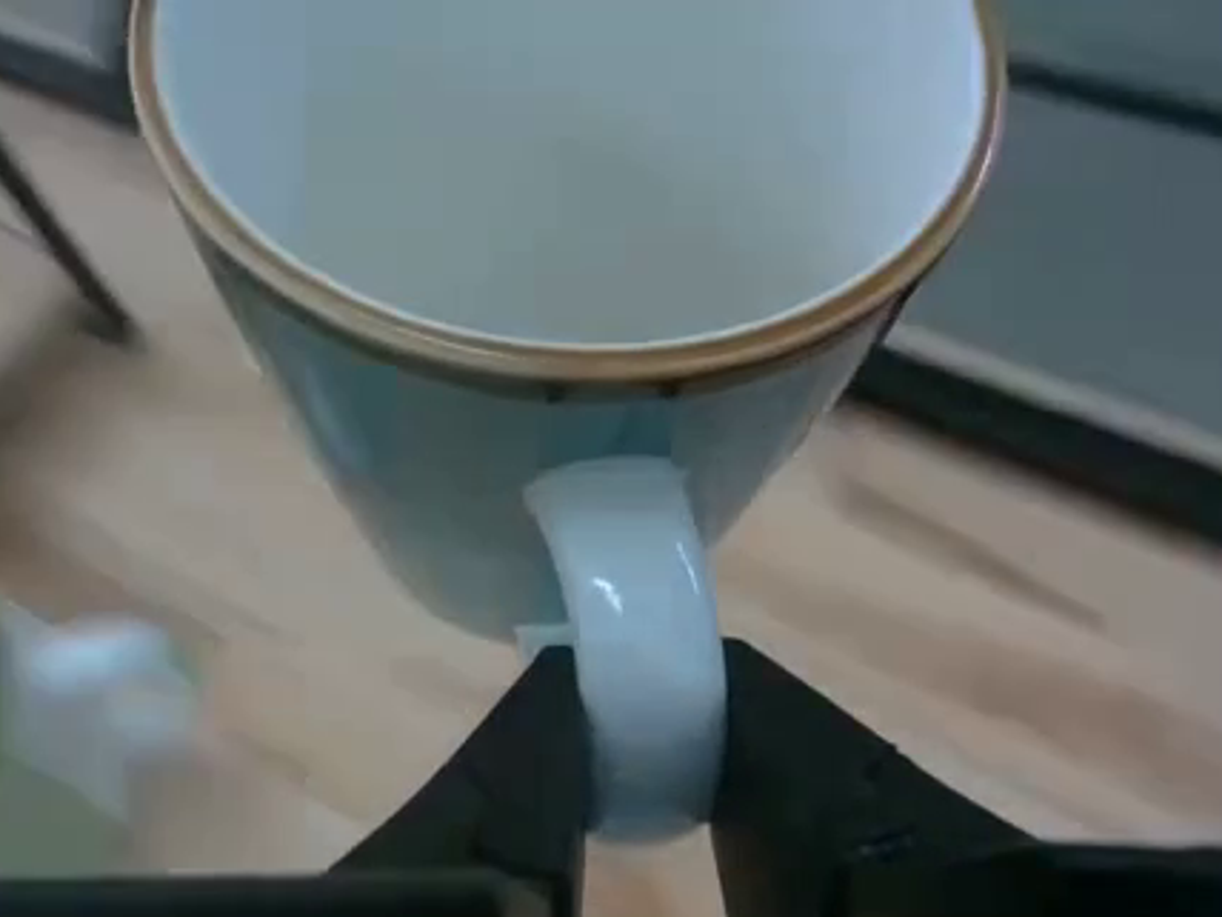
Query: As seen in the photo, which lies farther from the camera: the handle at (612, 515) or the mug at (575, 218)?
Result: The mug
Query: Longest visible extent of the handle at (612, 515)? [centimeters]
Result: Around 3.9 centimeters
Query: What would you say the width of the handle at (612, 515) is? [centimeters]
Result: Around 1.4 centimeters
Query: Please determine how far apart the handle at (612, 515) and the mug at (575, 218) are. [centimeters]
Result: Around 6.5 centimeters
